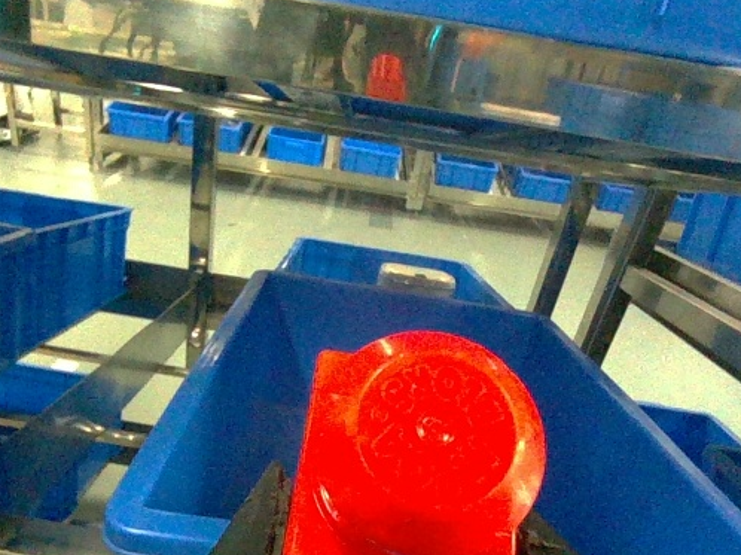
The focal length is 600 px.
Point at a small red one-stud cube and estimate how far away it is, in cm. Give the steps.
Pixel: (429, 456)
Edge pixels: (304, 439), (542, 479)
Span in the image = √((542 - 304)² + (479 - 439)²) = 241 px
True span ≈ 3.1 cm
Depth = focal length × true span / span in the image = 600 × 3.1 / 241 = 7.7 cm
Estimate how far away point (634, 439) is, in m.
0.463
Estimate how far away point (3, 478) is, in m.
0.484
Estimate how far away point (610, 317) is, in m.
1.082
